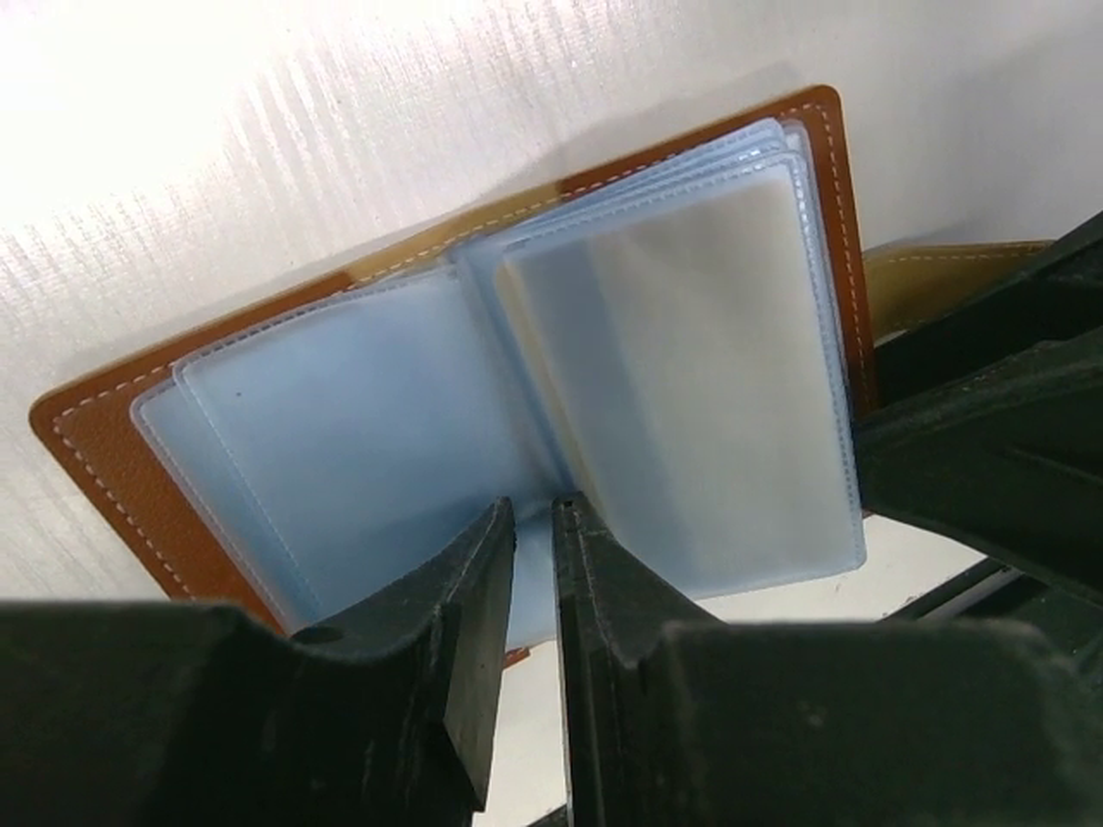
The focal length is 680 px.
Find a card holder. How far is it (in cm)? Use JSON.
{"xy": [588, 348], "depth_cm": 12.9}
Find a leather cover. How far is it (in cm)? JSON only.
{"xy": [81, 421], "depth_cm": 11.9}
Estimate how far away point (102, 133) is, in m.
0.107
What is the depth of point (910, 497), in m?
0.138
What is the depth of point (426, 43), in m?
0.118
